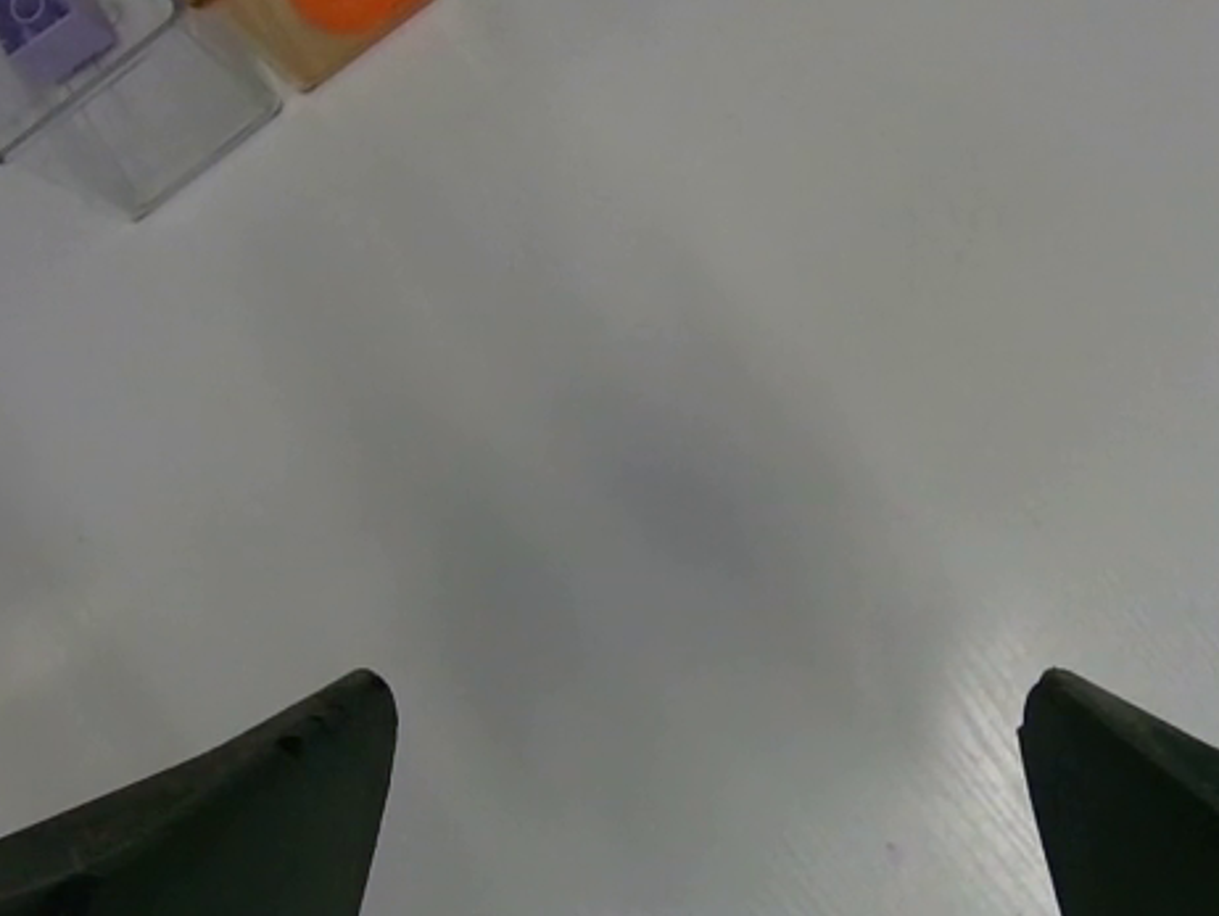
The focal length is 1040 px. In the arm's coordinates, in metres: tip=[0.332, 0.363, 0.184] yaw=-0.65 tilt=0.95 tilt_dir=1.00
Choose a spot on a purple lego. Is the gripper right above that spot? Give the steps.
Purple lego: at (48, 22)
Where the gripper would land: (783, 664)
Gap right in the picture ~ -0.254 m
Gap up in the picture ~ 0.229 m
Picture right, in the arm's axes = (cos(yaw), sin(yaw)) = (cos(-0.65), sin(-0.65)) = (0.796, -0.605)
Picture up, in the arm's axes = (-sin(yaw), cos(yaw)) = (0.605, 0.796)
Move = gap right * picture right + gap up * picture up = -0.254 * (0.796, -0.605) + 0.229 * (0.605, 0.796) = (-0.064, 0.336) m
Target = tip + move = (0.332, 0.363) + (-0.064, 0.336) = (0.268, 0.699) m
Length of the move = sqrt((-0.064)**2 + 0.336**2) = 0.342 m
Lined up (within 0.02 m)? 0.342 >= 0.02, so no
